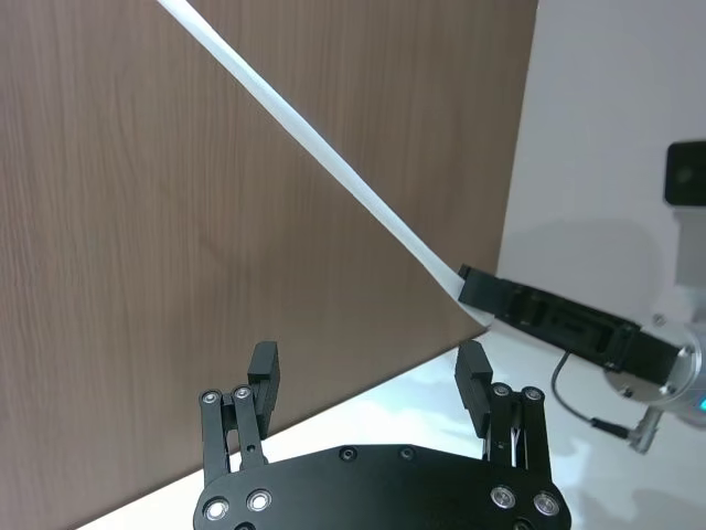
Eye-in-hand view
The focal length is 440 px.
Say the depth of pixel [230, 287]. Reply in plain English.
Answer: It's roughly 42.5 centimetres from the lens.
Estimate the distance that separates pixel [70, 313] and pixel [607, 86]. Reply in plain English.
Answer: Somewhere around 76.4 centimetres.
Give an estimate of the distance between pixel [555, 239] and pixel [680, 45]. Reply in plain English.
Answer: Around 31.9 centimetres.
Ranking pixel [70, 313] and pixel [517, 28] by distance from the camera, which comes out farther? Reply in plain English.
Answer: Farther: pixel [517, 28]
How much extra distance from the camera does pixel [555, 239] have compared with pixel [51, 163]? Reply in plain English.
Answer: Pixel [555, 239] sits 46.1 centimetres further back.
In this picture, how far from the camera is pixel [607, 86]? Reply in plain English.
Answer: Roughly 66.5 centimetres from the viewpoint.
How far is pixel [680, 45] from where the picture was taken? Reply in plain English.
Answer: Around 59.6 centimetres.
